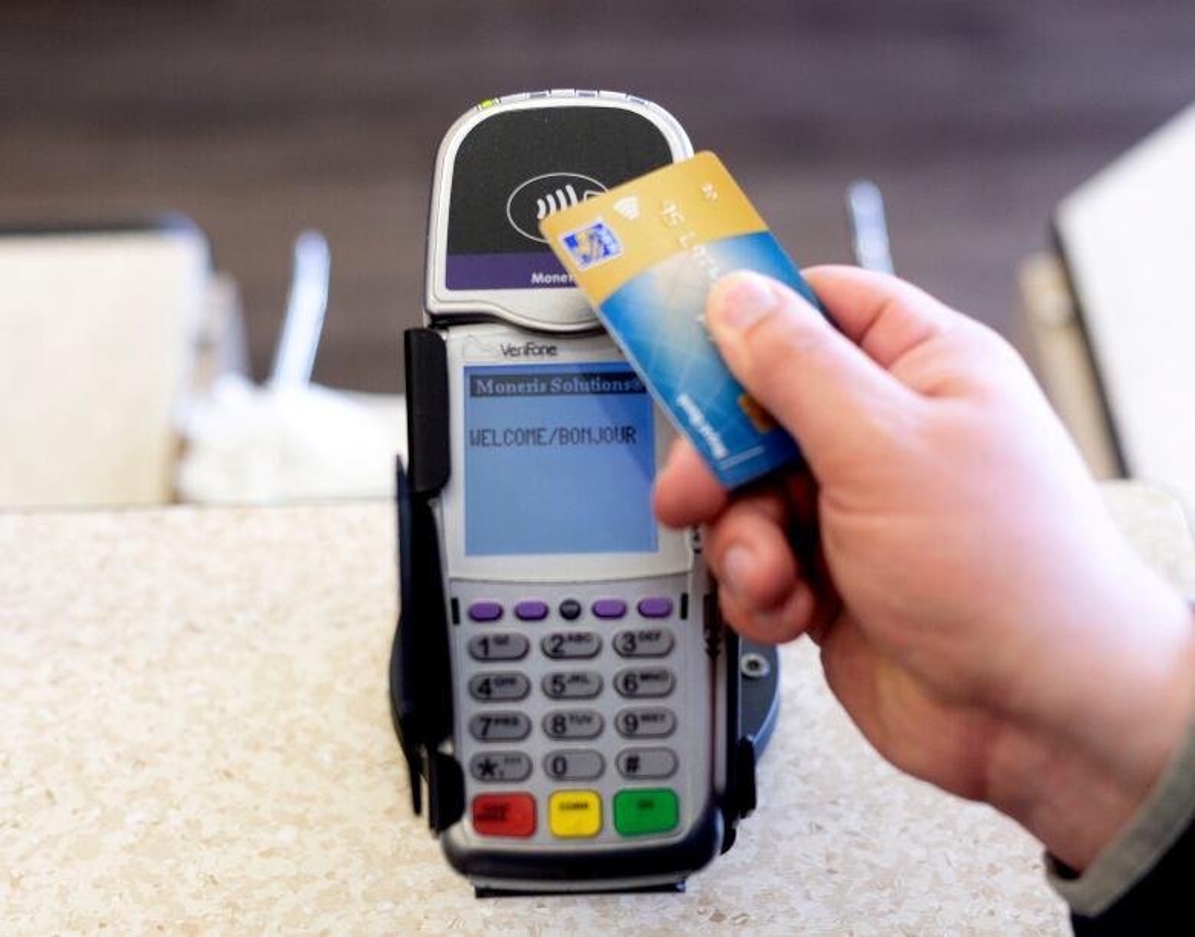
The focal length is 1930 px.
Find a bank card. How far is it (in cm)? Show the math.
Location: (668, 294)
Endpoints: (635, 181), (748, 481)
Size in the image = sqrt((748 - 635)^2 + (481 - 181)^2) = 321 px
Real size ≈ 8.7 cm
Depth = focal length * real size / size in the image = 1930 * 8.7 / 321 = 52.3 cm
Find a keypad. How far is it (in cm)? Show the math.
Location: (573, 715)
Endpoints: (567, 599), (579, 838)
Size in the image = sqrt((579 - 567)^2 + (838 - 599)^2) = 239 px
Real size ≈ 6.6 cm
Depth = focal length * real size / size in the image = 1930 * 6.6 / 239 = 53.3 cm
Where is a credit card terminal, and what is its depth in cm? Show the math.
Location: (550, 544)
Endpoints: (507, 103), (587, 887)
Size in the image = sqrt((587 - 507)^2 + (887 - 103)^2) = 788 px
Real size ≈ 21.8 cm
Depth = focal length * real size / size in the image = 1930 * 21.8 / 788 = 53.4 cm
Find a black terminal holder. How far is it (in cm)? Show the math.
Location: (431, 626)
Endpoints: (399, 521), (734, 833)
Size in the image = sqrt((734 - 399)^2 + (833 - 521)^2) = 458 px
Real size ≈ 12.6 cm
Depth = focal length * real size / size in the image = 1930 * 12.6 / 458 = 53.1 cm
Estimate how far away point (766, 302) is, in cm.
50.2
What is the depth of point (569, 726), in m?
0.53
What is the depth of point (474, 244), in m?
0.55
